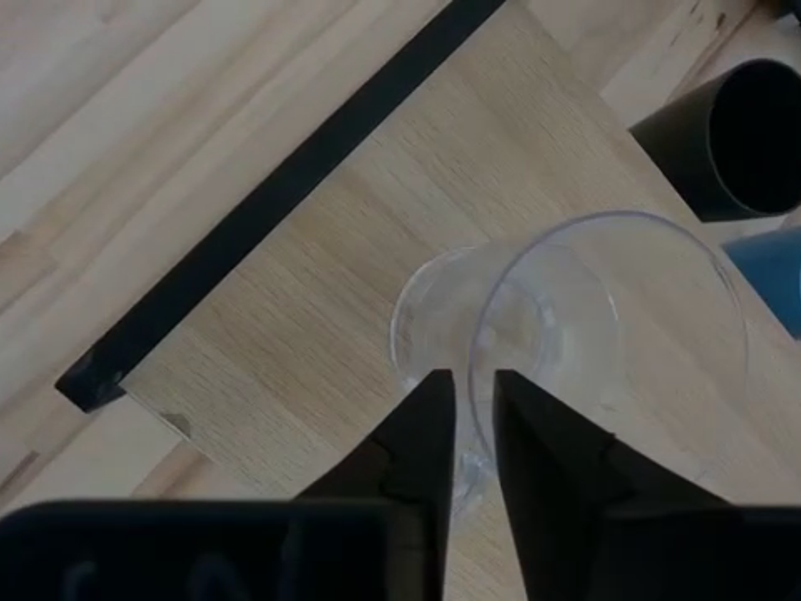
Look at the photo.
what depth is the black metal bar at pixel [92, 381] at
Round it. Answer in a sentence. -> That's 13 cm.
